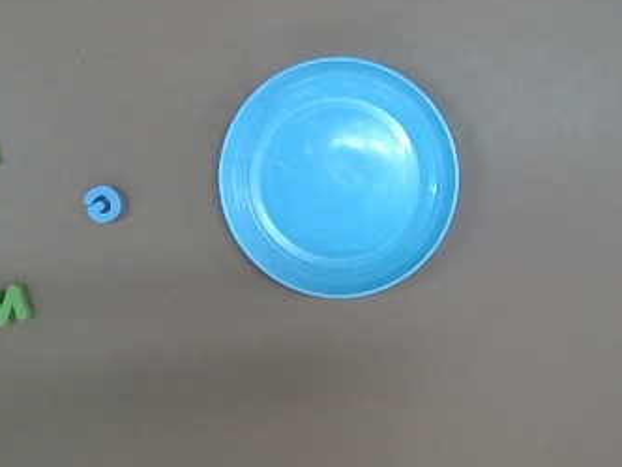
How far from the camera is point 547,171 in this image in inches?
23.73

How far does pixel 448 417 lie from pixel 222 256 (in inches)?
9.55

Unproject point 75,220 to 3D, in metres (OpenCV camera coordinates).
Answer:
(-0.202, -0.011, 0.649)

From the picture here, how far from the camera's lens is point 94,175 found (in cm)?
64.4

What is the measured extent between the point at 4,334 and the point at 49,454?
0.374ft

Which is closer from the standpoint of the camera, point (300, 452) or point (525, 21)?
point (525, 21)

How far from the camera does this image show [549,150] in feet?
1.972

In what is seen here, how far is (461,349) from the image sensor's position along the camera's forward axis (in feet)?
2.042

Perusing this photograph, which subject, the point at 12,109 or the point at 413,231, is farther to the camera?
the point at 12,109

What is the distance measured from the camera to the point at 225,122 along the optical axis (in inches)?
24.76

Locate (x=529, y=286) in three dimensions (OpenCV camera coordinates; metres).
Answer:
(0.188, 0.045, 0.612)

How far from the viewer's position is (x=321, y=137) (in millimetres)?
617

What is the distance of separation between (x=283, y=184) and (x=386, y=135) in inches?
3.81

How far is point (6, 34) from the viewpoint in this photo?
2.106 feet

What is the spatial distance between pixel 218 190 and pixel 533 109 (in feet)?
0.909

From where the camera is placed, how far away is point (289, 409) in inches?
25.27

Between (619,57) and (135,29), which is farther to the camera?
(135,29)

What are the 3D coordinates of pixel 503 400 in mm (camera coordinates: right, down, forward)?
(168, 146, 622)

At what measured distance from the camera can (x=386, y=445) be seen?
2.085 ft

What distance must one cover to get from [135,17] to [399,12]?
0.224 m

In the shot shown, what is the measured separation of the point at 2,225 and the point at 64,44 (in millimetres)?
167
